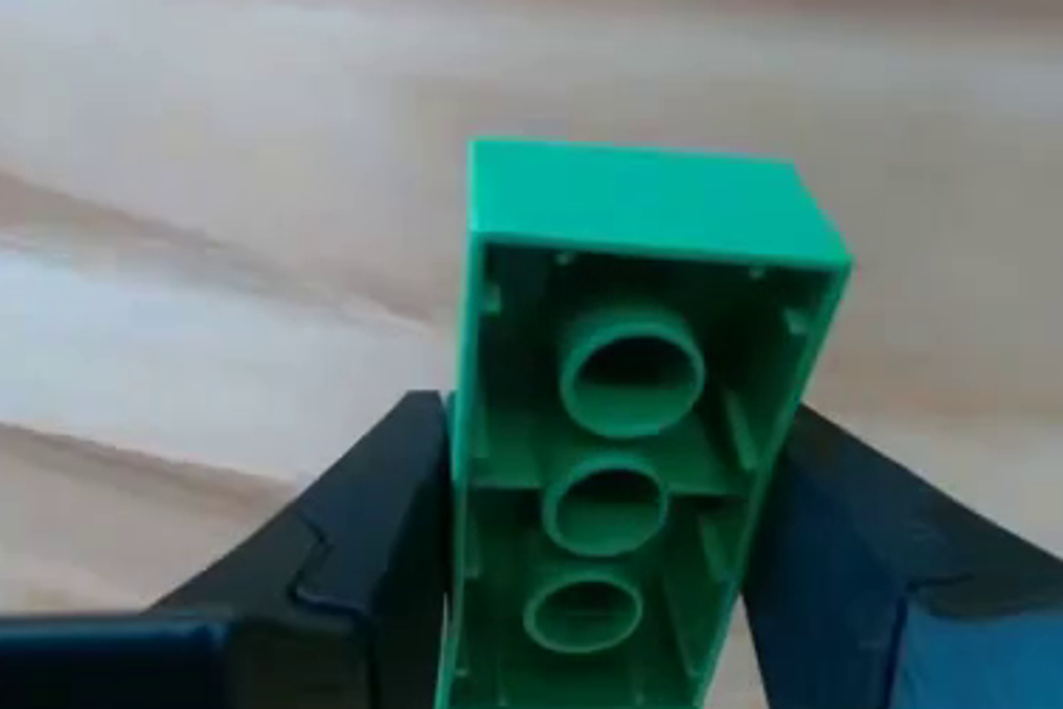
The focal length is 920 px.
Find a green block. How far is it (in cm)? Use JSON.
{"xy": [657, 261], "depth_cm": 8.0}
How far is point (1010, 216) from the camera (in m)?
0.111
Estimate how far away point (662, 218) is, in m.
0.075
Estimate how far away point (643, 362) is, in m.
0.084
